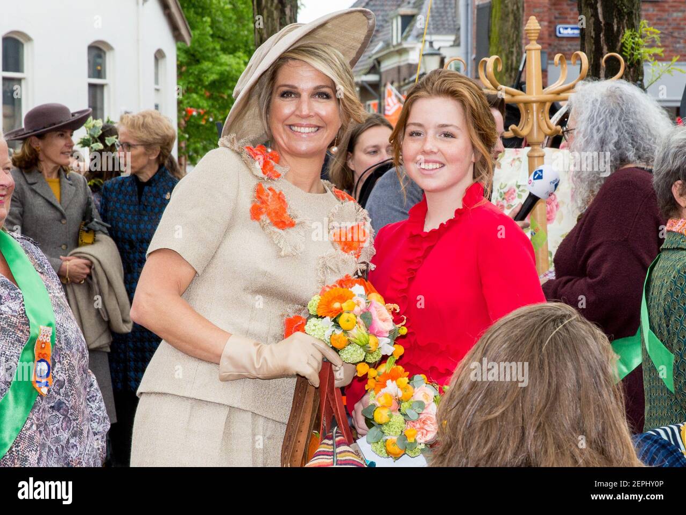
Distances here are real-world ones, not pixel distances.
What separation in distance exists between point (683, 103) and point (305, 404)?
4.07 meters

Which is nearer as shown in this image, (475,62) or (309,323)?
(309,323)

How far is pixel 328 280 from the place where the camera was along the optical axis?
284 centimetres

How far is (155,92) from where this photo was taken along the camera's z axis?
71.9 ft

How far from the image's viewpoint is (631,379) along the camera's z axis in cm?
374

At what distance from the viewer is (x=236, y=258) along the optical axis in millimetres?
2706

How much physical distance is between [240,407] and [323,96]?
1.09 m

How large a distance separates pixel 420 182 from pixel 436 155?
0.11m

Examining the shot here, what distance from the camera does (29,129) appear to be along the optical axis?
20.0ft

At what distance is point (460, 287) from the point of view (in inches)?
107

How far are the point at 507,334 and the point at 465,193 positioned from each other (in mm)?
1081

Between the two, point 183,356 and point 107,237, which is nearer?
point 183,356

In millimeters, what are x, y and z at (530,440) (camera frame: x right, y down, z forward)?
(399, 389, 1866)

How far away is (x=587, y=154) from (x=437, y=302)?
1731 millimetres

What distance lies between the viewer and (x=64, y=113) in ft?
20.5

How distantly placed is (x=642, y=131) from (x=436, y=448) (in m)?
2.53

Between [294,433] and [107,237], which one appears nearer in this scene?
[294,433]

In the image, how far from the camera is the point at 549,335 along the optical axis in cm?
191

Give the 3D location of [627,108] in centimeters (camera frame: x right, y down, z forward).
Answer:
(133, -70, 412)

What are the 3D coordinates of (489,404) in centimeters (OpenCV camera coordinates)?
(32, 32, 190)

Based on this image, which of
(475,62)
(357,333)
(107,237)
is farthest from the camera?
(475,62)

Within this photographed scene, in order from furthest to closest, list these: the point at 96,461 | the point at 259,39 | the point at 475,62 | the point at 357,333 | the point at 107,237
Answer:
the point at 475,62, the point at 259,39, the point at 107,237, the point at 96,461, the point at 357,333

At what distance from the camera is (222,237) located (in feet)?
8.89
